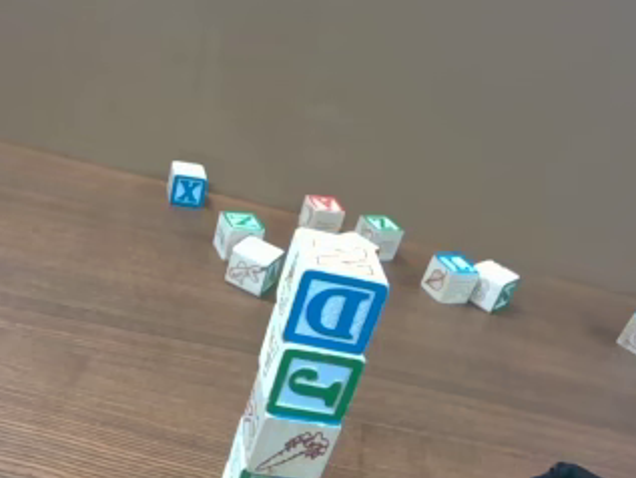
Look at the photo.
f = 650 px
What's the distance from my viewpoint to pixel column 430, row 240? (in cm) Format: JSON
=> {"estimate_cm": 65}
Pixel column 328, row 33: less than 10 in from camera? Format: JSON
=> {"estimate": false}
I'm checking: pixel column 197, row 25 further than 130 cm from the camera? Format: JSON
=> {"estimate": false}
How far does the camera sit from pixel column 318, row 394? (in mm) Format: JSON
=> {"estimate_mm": 230}
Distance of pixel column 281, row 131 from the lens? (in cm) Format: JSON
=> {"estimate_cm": 60}
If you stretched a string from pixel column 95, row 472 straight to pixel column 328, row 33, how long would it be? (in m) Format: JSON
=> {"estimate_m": 0.41}
